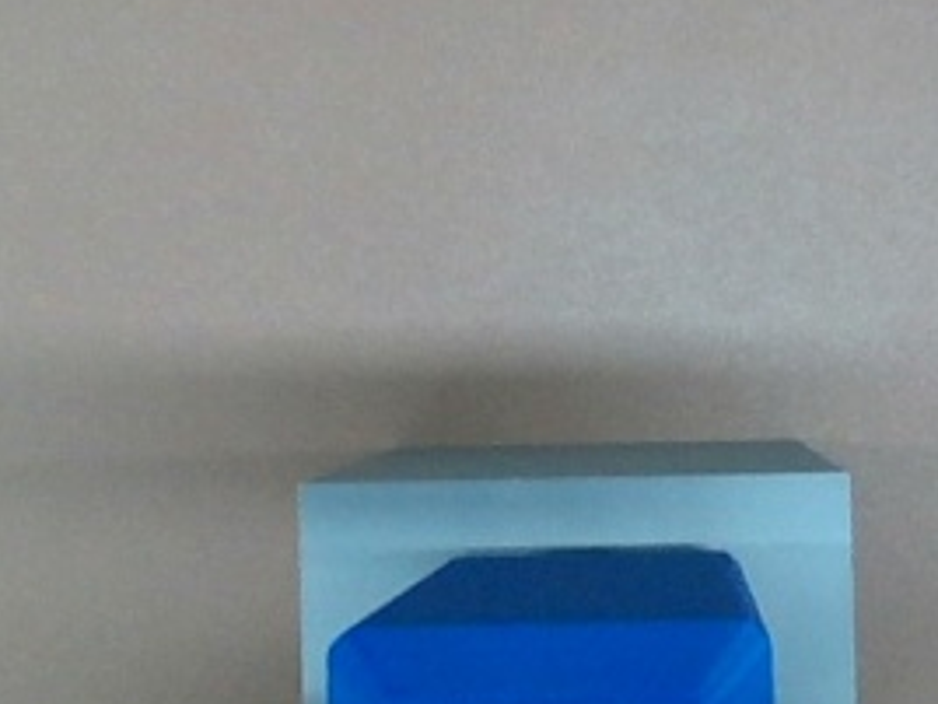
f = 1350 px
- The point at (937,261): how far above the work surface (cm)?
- about 0.0 centimeters
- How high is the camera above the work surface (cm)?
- about 29.8 centimeters
